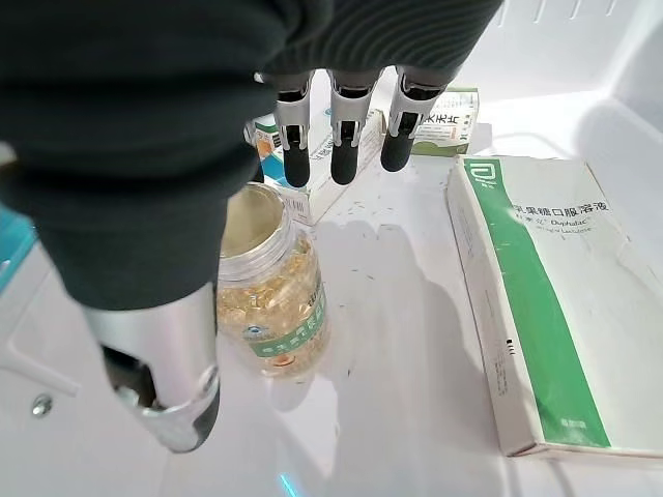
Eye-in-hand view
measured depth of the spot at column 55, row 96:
3.9 centimetres
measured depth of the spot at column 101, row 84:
4.1 centimetres
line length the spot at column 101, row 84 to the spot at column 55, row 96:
0.5 centimetres
